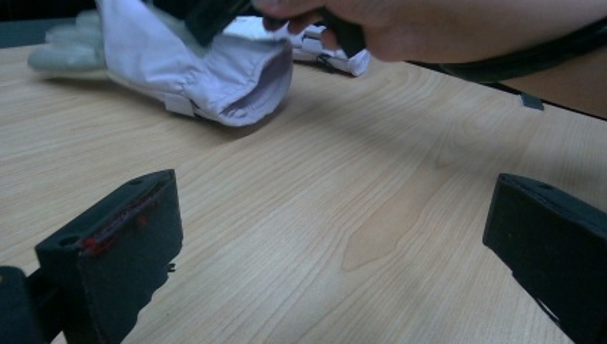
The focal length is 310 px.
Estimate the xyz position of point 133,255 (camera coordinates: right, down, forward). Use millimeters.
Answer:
(-37, 18, 67)

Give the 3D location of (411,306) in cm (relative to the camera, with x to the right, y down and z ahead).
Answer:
(5.0, 6.2, 14.3)

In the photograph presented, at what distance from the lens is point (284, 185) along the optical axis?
207 mm

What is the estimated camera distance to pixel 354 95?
1.128ft

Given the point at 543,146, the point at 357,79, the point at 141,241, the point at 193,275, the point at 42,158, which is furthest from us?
the point at 357,79

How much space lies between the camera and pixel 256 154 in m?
0.234

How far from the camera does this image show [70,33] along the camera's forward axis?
0.984ft

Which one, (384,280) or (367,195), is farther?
(367,195)

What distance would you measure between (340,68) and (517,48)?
0.233m

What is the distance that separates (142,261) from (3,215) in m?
0.154

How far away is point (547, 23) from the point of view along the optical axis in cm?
15.9

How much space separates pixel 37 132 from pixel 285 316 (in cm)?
23.3

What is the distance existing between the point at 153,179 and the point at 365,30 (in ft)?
0.640

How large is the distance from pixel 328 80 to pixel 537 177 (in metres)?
0.231

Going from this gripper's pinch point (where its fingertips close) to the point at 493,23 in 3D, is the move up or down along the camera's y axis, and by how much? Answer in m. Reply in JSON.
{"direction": "up", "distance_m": 0.090}

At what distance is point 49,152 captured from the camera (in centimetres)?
21.2

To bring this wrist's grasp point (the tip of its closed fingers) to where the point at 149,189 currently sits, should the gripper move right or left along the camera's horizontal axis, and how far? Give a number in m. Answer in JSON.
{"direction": "left", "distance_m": 0.047}

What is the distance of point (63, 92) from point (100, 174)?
15.0cm

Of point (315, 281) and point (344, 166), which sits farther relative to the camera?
point (344, 166)

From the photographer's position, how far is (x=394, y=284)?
152 mm

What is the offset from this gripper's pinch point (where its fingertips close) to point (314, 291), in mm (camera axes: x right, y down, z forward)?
(-5, 48, 32)

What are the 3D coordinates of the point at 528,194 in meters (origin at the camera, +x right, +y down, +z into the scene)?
(0.054, 0.005, 0.074)

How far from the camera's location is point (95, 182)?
192 millimetres

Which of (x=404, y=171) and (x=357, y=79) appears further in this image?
(x=357, y=79)

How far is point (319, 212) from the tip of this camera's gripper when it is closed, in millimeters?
77

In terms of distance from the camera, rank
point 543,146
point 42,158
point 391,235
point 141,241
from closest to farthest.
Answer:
point 141,241
point 391,235
point 42,158
point 543,146

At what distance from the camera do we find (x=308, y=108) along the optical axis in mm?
306
